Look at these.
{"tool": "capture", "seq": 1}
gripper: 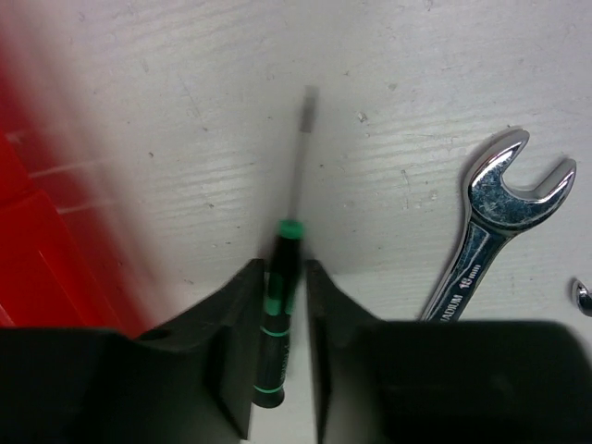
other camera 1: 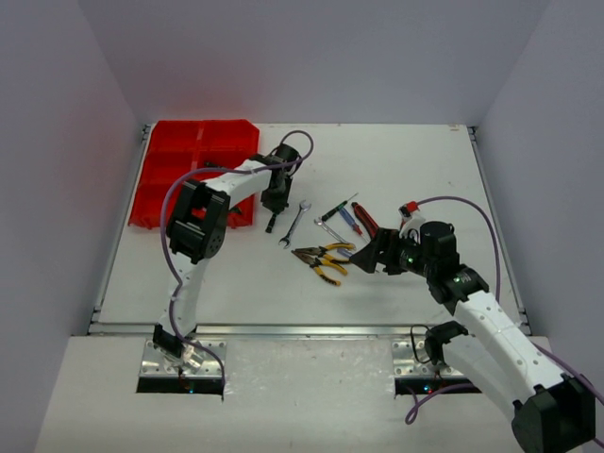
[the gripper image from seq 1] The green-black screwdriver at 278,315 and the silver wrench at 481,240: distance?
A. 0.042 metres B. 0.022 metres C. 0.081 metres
C
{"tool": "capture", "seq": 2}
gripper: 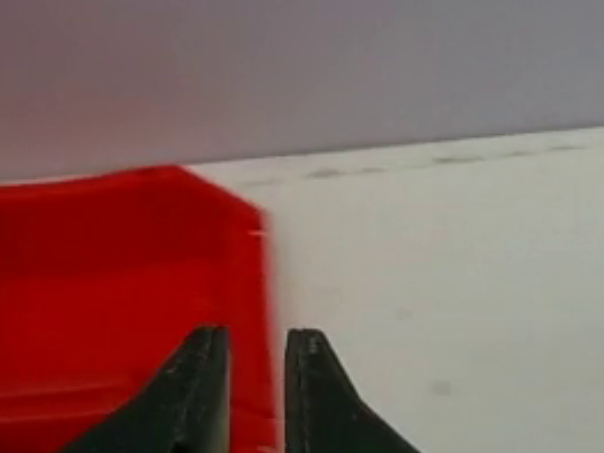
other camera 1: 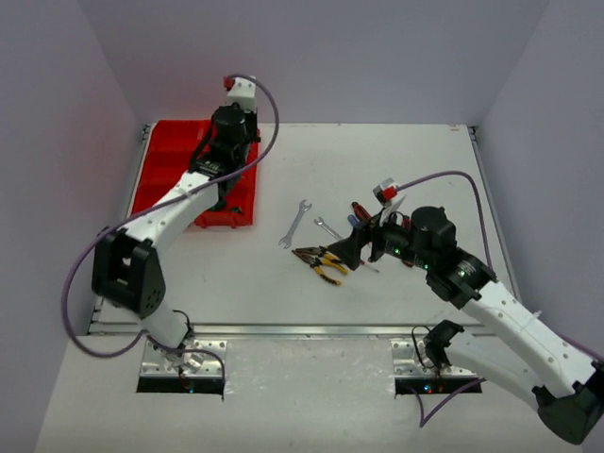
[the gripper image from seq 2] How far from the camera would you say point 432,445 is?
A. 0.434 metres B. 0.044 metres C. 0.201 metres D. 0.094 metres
A
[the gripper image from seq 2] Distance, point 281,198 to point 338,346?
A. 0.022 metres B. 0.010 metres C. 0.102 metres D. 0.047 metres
C
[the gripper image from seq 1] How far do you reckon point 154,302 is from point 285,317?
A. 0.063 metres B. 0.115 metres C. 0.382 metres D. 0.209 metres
A
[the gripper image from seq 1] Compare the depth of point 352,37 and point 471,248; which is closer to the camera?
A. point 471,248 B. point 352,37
B
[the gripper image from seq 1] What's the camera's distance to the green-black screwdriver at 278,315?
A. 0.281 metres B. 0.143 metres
B
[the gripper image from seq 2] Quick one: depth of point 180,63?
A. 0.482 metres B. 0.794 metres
A
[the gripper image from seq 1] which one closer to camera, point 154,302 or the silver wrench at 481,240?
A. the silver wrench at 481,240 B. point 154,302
A
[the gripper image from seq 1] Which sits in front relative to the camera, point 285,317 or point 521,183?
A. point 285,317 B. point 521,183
B
